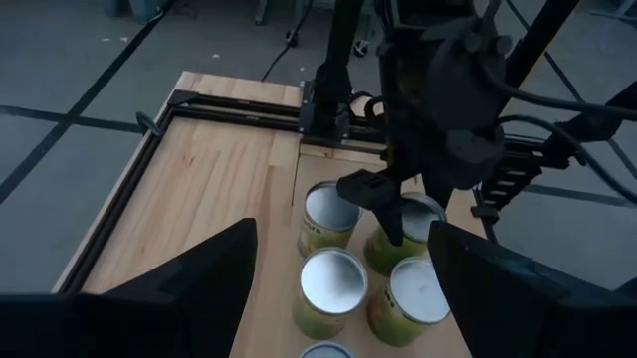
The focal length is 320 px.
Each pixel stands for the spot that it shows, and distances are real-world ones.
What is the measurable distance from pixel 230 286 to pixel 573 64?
13.508 ft

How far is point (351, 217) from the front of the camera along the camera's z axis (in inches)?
14.56

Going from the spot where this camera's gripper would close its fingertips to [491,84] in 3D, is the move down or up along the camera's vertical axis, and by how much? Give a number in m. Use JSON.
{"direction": "up", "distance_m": 0.089}

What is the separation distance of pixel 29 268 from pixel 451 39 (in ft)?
5.69

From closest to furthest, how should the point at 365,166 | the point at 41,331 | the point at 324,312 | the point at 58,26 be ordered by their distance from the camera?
1. the point at 41,331
2. the point at 324,312
3. the point at 365,166
4. the point at 58,26

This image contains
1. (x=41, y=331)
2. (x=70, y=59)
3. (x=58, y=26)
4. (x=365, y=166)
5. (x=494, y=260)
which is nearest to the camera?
(x=41, y=331)

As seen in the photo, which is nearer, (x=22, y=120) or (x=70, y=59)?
(x=22, y=120)

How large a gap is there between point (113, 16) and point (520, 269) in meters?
3.34

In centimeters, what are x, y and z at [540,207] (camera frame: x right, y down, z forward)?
(125.8, 14.6, 182.4)

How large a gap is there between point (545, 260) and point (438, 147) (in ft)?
5.65

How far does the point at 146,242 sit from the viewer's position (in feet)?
1.86

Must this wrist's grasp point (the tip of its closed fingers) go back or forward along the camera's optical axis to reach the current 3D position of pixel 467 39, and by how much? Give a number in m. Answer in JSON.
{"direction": "forward", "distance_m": 0.107}

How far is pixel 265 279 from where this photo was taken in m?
0.55

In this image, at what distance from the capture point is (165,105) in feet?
2.54

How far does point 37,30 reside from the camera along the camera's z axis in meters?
2.34

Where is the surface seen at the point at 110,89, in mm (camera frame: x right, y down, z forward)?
(-1345, -596, 2047)

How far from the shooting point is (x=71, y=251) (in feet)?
4.48

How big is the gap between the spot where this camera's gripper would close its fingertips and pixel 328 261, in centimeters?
23.0

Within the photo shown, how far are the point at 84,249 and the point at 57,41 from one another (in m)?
2.56

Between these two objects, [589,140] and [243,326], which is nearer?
[243,326]

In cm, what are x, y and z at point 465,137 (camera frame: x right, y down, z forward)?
(13.2, -4.0, 29.3)

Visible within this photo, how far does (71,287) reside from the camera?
49.6 centimetres

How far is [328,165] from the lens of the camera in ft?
2.41

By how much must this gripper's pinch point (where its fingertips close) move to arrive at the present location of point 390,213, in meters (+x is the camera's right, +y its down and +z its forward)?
(0.060, 0.012, 0.212)

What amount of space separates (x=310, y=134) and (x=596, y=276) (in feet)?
5.61

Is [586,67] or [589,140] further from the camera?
[586,67]

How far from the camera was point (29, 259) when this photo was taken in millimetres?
1326
